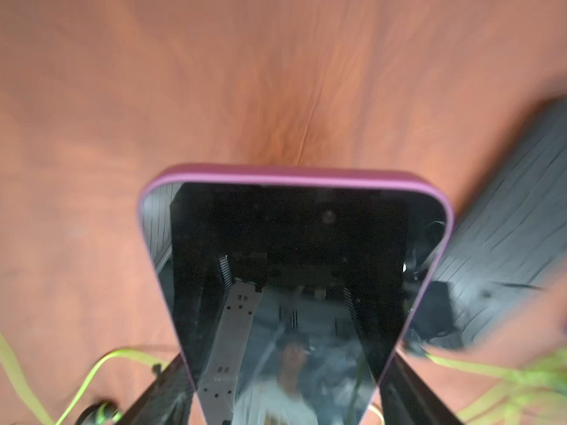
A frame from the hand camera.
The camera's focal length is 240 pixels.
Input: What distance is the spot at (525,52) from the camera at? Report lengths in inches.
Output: The depth is 4.0 in.
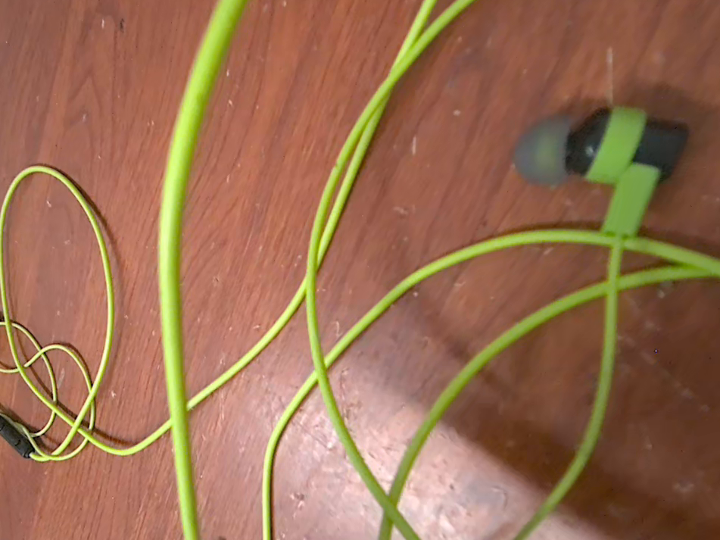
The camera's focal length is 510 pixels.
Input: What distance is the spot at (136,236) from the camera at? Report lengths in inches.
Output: The depth is 6.8 in.
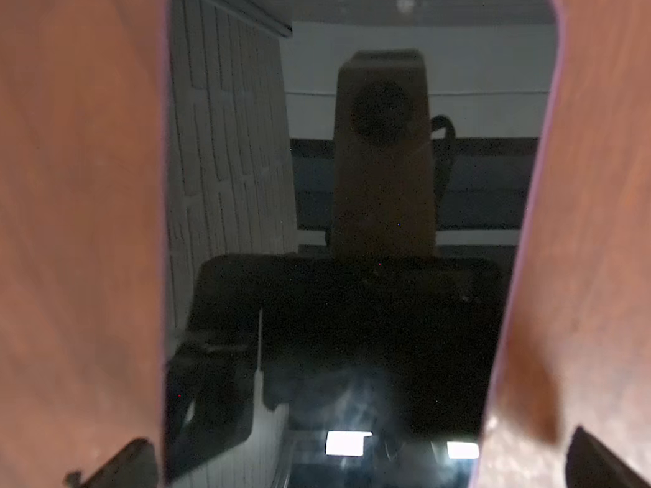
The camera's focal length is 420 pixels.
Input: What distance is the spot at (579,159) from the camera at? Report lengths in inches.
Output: The depth is 3.3 in.
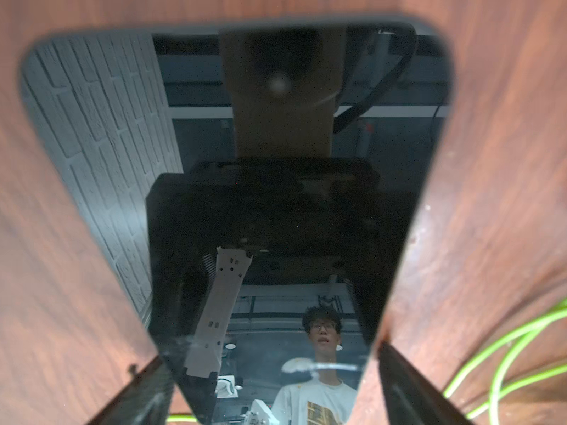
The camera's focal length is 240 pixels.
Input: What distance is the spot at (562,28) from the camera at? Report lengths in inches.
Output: The depth is 1.8 in.
